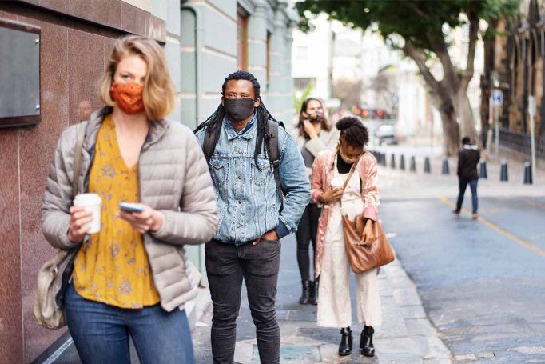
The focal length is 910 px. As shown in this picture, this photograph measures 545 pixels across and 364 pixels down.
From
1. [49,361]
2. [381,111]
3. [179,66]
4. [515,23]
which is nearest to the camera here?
[49,361]

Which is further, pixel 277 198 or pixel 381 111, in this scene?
pixel 381 111

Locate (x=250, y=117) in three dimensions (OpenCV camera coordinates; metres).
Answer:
(-0.11, -0.33, 4.68)

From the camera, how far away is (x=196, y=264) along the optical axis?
8148 mm

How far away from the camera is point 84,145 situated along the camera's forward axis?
3.21 m

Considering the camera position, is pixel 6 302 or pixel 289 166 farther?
pixel 289 166

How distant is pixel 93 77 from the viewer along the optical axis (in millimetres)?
5438

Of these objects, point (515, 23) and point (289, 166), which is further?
point (515, 23)

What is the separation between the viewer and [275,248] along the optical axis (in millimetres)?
4750

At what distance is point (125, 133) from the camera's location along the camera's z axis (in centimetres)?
326

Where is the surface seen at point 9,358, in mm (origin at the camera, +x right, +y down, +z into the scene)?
(-1169, 784, 4043)

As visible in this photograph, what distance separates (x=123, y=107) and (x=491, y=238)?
34.6 ft

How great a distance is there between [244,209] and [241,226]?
93 mm

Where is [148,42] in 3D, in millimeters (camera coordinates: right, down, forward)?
(-430, -481, 3150)

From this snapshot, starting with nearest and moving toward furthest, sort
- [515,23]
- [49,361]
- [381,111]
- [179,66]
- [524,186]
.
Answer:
[49,361] → [179,66] → [524,186] → [515,23] → [381,111]

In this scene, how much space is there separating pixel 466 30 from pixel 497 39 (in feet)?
89.7

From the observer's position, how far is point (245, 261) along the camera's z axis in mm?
4723

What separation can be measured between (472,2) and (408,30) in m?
3.42

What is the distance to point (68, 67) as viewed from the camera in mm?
4930

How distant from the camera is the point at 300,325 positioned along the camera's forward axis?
23.8 ft

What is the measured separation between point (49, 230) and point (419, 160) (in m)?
40.8

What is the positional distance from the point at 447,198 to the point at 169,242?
17584mm

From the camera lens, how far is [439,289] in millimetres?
9117
